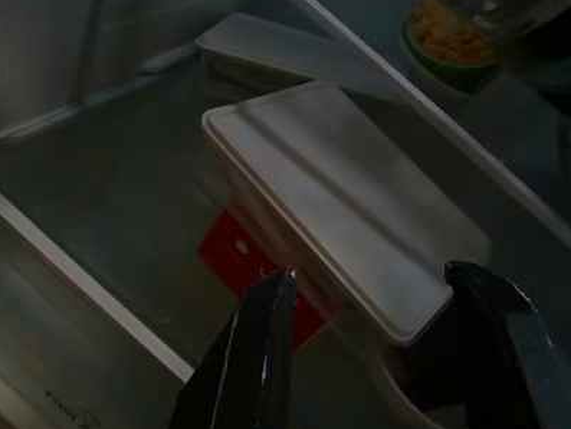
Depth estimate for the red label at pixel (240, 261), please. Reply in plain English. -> 41.2cm from the camera.
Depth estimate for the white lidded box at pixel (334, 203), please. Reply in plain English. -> 37.1cm from the camera.
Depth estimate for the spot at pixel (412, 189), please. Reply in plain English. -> 40.7cm from the camera.
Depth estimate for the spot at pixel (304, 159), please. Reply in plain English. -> 38.7cm from the camera.
